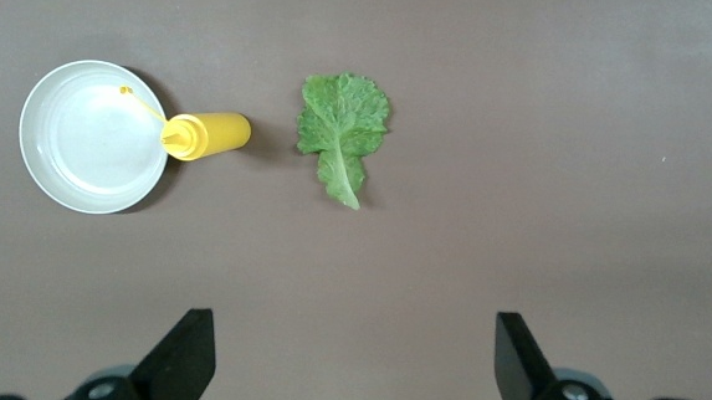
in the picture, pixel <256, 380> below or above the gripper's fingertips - below
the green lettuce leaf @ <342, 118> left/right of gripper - left
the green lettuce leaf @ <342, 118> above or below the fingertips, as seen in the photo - above
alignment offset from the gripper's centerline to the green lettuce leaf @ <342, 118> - left 4.6 cm, up 4.6 cm
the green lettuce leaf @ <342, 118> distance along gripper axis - 44.4 cm
